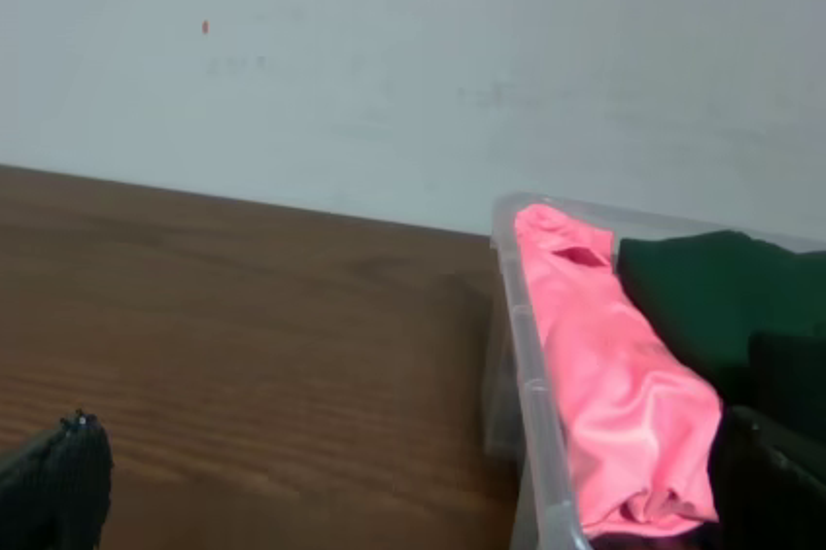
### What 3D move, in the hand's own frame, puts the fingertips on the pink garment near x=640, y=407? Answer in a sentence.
Using the gripper's own axes, the move from the fingertips to the pink garment near x=640, y=407 is 4.0 inches right, 4.4 inches down and 5.1 inches forward.

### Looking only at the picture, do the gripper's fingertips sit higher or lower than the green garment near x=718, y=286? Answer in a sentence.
In the picture, the gripper's fingertips appear lower than the green garment near x=718, y=286.

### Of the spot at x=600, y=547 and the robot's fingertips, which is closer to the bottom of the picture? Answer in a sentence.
The spot at x=600, y=547 is nearer the bottom of the picture than the robot's fingertips.

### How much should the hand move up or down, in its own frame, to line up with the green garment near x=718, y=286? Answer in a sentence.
In the gripper's own frame, the vertical correction needed to align with the green garment near x=718, y=286 is 4.0 inches down.

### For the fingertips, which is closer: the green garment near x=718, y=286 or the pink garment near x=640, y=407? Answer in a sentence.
Of the two candidates, the green garment near x=718, y=286 and the pink garment near x=640, y=407, the one nearest the TCP is the pink garment.

